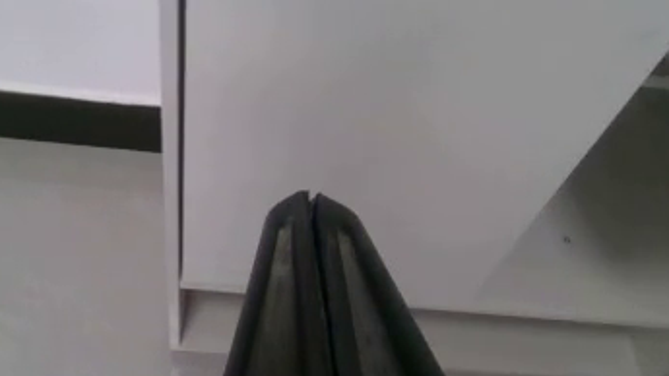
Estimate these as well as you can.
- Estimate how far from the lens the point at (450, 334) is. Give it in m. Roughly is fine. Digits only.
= 0.61
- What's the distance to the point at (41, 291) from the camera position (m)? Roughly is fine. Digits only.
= 0.55
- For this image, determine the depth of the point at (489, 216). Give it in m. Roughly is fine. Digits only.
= 0.40
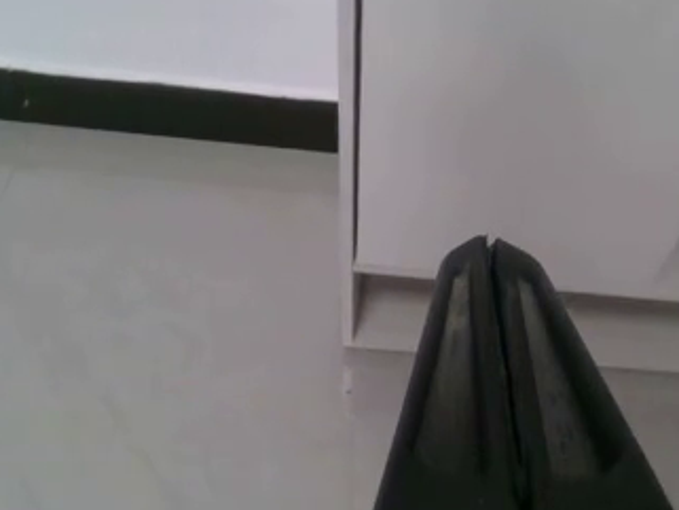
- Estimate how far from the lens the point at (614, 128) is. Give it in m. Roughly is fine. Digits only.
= 0.38
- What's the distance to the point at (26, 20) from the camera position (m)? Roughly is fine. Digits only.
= 0.66
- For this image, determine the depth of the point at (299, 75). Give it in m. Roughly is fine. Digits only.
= 0.67
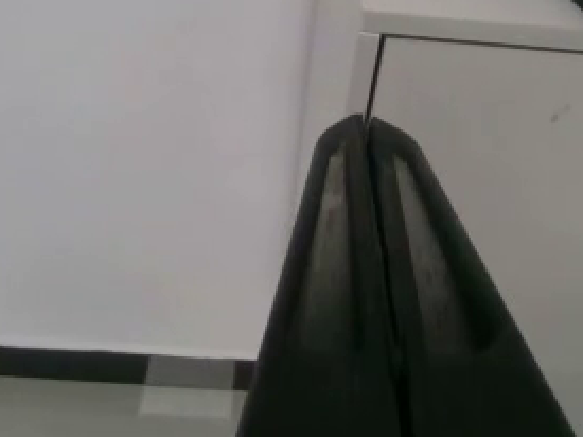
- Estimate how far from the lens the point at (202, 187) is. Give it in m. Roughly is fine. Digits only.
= 0.64
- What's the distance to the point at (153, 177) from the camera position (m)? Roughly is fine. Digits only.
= 0.64
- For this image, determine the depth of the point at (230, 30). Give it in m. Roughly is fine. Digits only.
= 0.53
